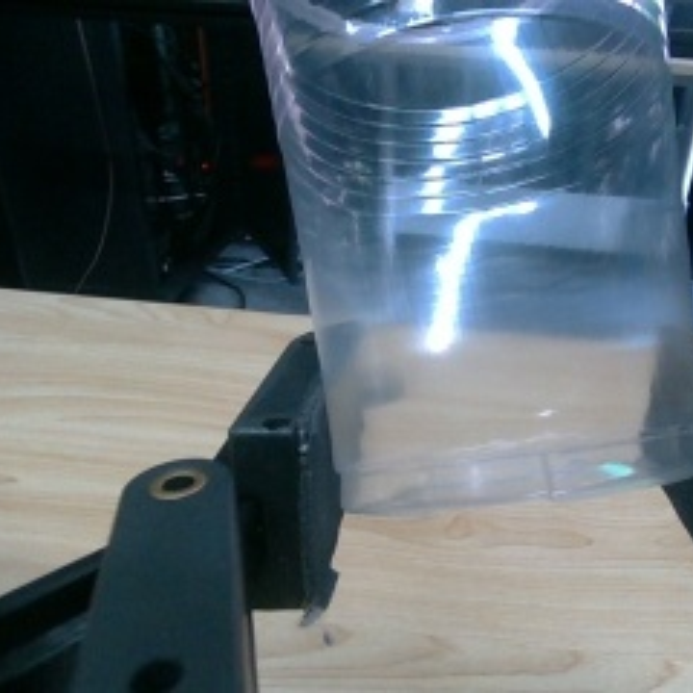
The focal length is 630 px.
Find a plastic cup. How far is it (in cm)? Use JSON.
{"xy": [477, 114], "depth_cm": 7.0}
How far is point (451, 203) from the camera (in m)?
0.07
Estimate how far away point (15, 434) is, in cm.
31.2
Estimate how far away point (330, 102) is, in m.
0.07
